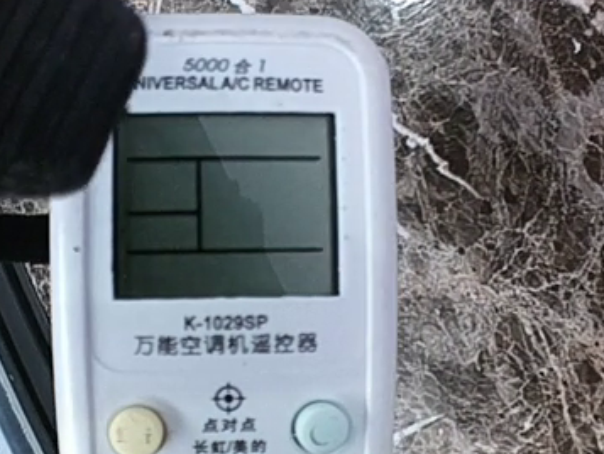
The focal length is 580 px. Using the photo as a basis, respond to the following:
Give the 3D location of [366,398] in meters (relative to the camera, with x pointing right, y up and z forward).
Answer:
(0.009, -0.024, 0.077)

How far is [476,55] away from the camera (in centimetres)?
23.6

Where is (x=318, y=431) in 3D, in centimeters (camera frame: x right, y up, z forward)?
(0.3, -2.7, 7.5)

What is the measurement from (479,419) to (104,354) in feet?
0.682

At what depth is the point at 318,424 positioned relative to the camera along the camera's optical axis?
0.247 ft

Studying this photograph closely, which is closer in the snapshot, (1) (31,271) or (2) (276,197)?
(2) (276,197)

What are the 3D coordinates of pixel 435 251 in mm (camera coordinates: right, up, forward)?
(57, -10, 245)

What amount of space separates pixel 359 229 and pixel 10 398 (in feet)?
1.120

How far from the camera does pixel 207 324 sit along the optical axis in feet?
0.242

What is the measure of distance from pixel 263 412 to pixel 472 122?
194mm

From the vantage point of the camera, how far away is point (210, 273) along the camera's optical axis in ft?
0.244

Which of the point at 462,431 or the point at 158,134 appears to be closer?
the point at 158,134

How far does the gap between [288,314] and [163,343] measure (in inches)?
0.67

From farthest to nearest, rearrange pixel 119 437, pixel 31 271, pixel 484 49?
pixel 31 271 > pixel 484 49 > pixel 119 437

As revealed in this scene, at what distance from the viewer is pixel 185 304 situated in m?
0.073

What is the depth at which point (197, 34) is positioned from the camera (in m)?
0.075

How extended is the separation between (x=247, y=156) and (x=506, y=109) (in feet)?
0.613

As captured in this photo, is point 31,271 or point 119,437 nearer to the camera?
point 119,437

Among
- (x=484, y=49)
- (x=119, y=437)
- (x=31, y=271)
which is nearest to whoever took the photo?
(x=119, y=437)

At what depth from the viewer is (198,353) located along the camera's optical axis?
73 mm

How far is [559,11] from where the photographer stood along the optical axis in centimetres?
22.3

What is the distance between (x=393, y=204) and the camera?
81 mm

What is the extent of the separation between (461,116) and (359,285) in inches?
7.12
